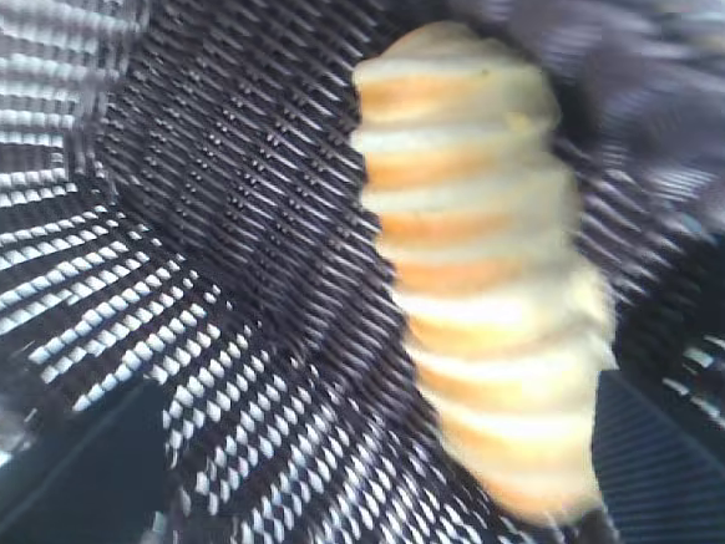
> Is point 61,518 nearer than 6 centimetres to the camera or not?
Nope.
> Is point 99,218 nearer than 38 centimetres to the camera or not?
Yep.
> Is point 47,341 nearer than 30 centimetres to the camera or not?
Yep.
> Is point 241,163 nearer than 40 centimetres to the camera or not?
Yep.
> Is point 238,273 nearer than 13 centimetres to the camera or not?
Nope.
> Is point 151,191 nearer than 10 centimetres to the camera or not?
Nope.
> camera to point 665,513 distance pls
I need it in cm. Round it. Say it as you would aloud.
Ten centimetres.
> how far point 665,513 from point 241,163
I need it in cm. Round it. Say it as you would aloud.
Twenty centimetres.
